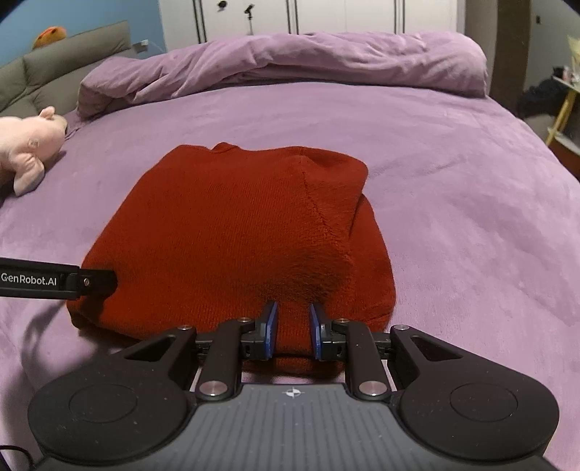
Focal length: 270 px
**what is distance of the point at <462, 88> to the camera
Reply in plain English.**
In camera coordinates, the point at <462, 88> has a depth of 0.590 meters.

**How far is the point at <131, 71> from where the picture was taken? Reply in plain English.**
The picture puts the point at <131, 71> at a depth of 0.746 meters.

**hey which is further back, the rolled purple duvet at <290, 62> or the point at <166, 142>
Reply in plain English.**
Comparing how far the rolled purple duvet at <290, 62> and the point at <166, 142> are from the camera, the farther is the rolled purple duvet at <290, 62>.

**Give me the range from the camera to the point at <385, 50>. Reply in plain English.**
The estimated depth of the point at <385, 50> from the camera is 0.631 meters.

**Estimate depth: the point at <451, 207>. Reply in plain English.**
The range from the camera to the point at <451, 207> is 0.246 meters.

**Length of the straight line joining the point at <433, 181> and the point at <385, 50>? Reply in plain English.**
Measured point to point, the point at <433, 181> and the point at <385, 50> are 0.641 meters apart.

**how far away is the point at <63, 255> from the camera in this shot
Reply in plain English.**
The scene depth at the point at <63, 255> is 0.244 meters.

